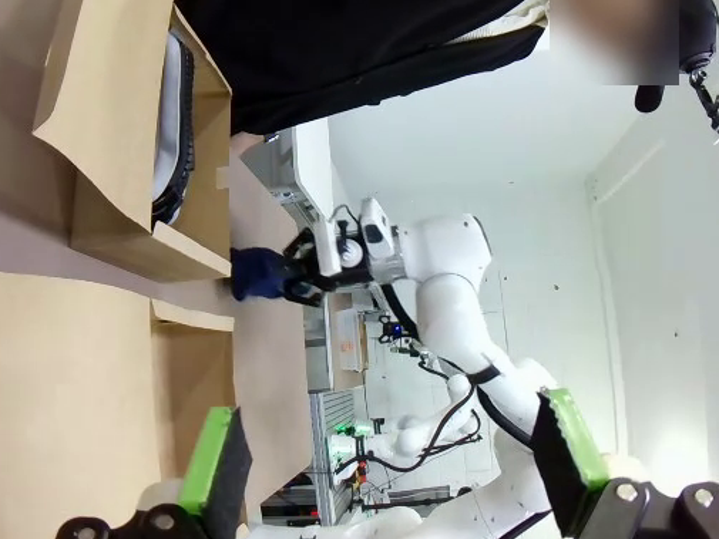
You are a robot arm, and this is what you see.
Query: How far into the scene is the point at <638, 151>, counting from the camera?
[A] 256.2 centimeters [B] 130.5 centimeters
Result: A
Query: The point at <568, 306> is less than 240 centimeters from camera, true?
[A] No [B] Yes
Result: A
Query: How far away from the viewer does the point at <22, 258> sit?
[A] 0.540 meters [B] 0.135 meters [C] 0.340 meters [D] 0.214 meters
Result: C
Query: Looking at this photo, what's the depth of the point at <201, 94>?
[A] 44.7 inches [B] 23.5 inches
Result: B
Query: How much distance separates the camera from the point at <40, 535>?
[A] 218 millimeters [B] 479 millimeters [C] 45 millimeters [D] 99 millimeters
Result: A
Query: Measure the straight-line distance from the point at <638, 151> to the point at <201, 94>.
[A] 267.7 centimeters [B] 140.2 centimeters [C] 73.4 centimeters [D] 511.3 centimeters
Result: A
